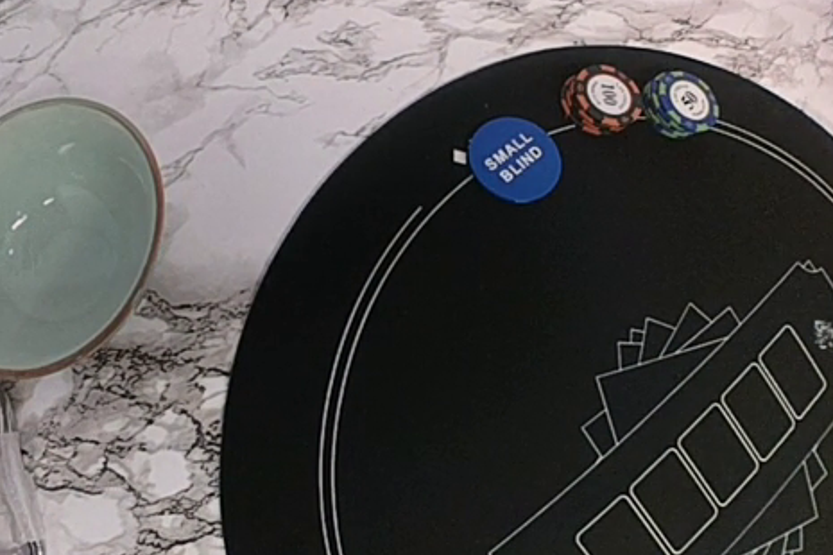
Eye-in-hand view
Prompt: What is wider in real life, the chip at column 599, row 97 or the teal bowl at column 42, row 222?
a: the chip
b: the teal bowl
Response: b

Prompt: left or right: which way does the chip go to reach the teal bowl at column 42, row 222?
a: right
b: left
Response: b

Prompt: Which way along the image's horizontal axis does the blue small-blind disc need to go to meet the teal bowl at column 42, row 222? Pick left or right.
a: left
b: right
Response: a

